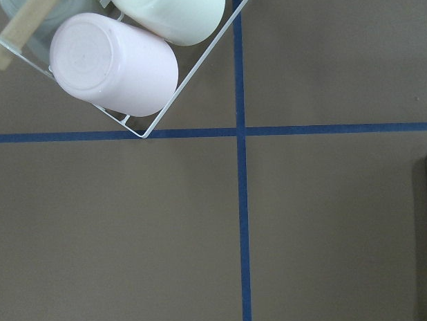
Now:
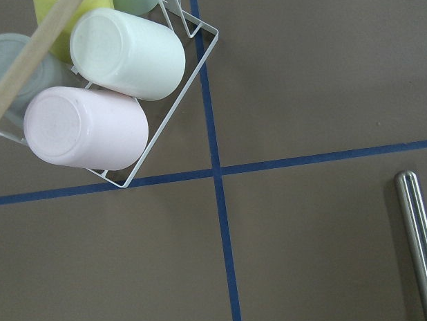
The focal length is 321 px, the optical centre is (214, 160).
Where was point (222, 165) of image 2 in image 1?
[246, 125]
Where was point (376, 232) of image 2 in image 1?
[399, 211]
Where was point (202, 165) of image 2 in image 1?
[226, 123]
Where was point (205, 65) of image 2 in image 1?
[240, 15]
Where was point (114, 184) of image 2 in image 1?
[133, 133]
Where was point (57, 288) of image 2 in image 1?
[69, 231]
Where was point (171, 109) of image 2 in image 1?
[199, 60]
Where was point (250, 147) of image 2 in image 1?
[279, 109]
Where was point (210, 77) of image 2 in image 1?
[244, 29]
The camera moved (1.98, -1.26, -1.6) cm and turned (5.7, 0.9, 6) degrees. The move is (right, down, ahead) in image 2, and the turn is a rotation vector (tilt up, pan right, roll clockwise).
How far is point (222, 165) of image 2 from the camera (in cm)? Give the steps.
Match in image 1: (246, 125)
Lens distortion: small
Without the rotation = (246, 125) rotated by (-5.7, -0.9, -6) degrees = (239, 154)
Disparity in x = 239 - 222 = 17 px
Pixels from centre = 239 - 214 = 25 px
Depth = (focal length * move right - pixels from centre * move ahead) / disparity = (321 * 1.98 - 25 * (-1.6)) / 17 = (635.58 - (-40)) / 17 = 675.58 / 17 = 39.7 cm
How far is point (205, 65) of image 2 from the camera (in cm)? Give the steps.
Match in image 1: (240, 15)
Lens distortion: small
Without the rotation = (240, 15) rotated by (-5.7, -0.9, -6) degrees = (221, 50)
Disparity in x = 221 - 205 = 16 px
Pixels from centre = 221 - 214 = 7 px
Depth = (focal length * move right - pixels from centre * move ahead) / disparity = (321 * 1.98 - 7 * (-1.6)) / 16 = (635.58 - (-11.2)) / 16 = 646.78 / 16 = 40.4 cm
